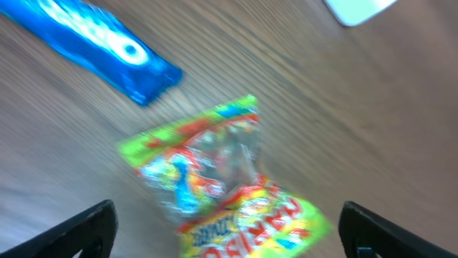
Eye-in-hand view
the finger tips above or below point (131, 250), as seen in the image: above
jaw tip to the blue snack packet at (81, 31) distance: 7.5in
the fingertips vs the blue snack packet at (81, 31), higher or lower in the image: lower
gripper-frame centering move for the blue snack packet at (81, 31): left by 4.7in / up by 2.6in
